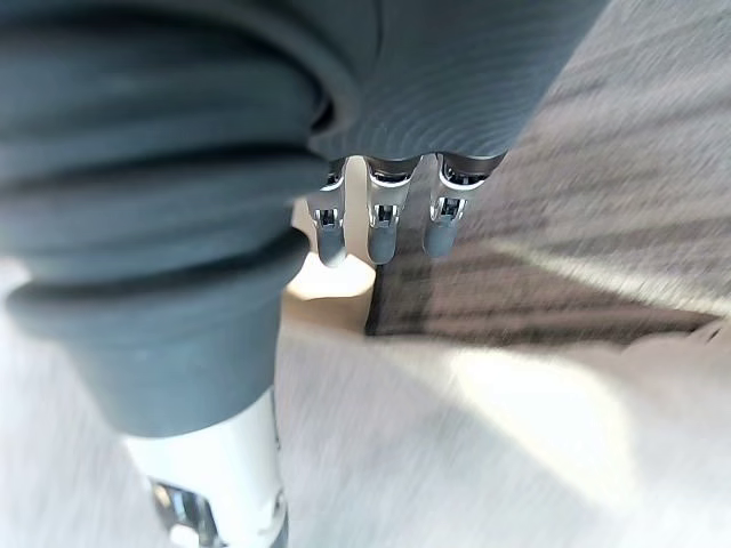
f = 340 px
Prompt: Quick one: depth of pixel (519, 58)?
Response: Around 6.4 centimetres.

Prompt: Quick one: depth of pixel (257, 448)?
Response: Around 7.3 centimetres.

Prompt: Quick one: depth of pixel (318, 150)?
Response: Around 7.8 centimetres.

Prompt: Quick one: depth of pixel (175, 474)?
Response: Around 6.5 centimetres.

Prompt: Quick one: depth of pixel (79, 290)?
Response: Around 5.1 centimetres.

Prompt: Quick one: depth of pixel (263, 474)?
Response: Around 7.5 centimetres.

